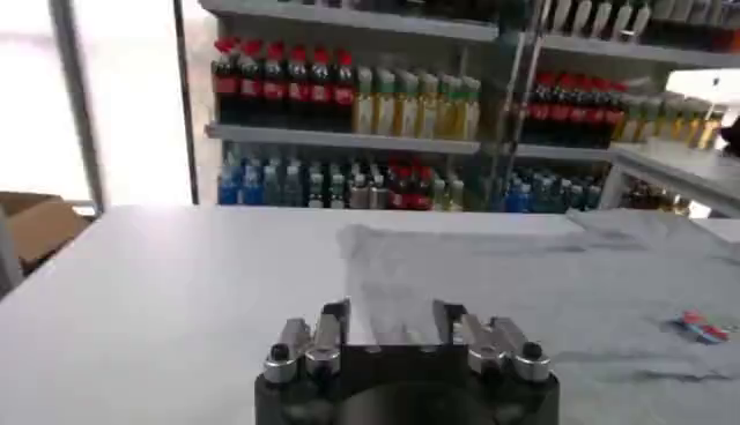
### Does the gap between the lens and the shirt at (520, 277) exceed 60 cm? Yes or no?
No.

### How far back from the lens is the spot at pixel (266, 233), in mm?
About 433 mm.

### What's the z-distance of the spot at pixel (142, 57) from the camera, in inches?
63 in or so.

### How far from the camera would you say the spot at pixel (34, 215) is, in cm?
About 150 cm from the camera.

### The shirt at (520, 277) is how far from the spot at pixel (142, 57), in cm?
About 180 cm.

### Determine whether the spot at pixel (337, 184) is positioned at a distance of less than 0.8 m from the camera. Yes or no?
No.

